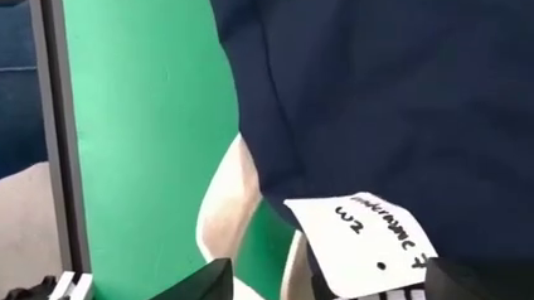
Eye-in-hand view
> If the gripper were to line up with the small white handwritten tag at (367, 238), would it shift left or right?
Right.
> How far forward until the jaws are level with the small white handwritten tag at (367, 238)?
0.012 metres.
